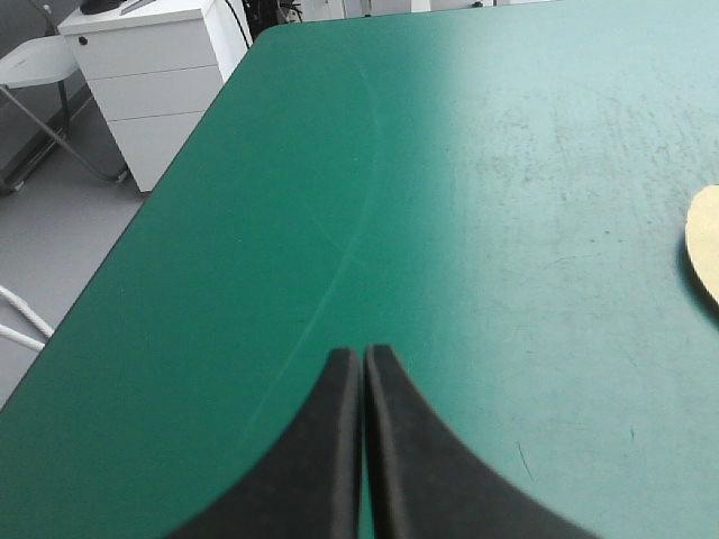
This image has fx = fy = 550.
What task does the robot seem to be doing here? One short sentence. It's not clear from this frame, since the gripper is just over a mostly empty green surface and isn't visibly holding anything.
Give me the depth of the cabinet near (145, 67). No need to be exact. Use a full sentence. The cabinet near (145, 67) has a depth from the camera of 180 cm.
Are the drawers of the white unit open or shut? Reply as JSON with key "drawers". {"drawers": "shut"}
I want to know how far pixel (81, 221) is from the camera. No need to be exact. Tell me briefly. The image puts pixel (81, 221) at a depth of 206 cm.
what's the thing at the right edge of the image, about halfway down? a flat, round-edged tan disc, partly cut off
